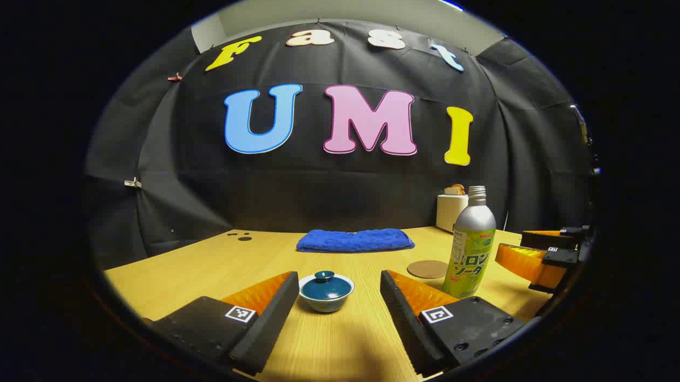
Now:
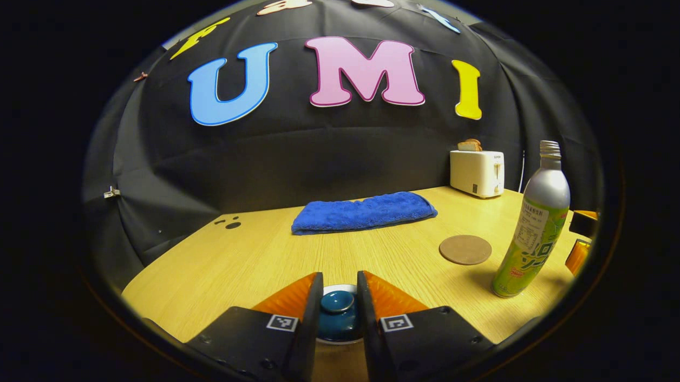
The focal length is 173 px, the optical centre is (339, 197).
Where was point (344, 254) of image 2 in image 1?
[334, 267]
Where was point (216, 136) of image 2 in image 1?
[242, 162]
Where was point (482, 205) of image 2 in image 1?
hidden
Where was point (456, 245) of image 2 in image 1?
[421, 266]
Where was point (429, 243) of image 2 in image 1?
[400, 263]
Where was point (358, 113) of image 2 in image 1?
[360, 160]
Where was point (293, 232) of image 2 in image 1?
[297, 249]
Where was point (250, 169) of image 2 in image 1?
[267, 195]
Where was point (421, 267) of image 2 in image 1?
hidden
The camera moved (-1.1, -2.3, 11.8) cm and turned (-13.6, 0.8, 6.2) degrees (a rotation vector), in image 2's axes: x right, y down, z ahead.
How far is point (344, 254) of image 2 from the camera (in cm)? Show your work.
In image 1: (334, 267)
Lens distortion: too large to triangulate
Depth by eye ≈ 29.9 cm
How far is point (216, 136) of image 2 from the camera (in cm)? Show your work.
In image 1: (242, 162)
Lens distortion: too large to triangulate
Depth by eye ≈ 42.0 cm
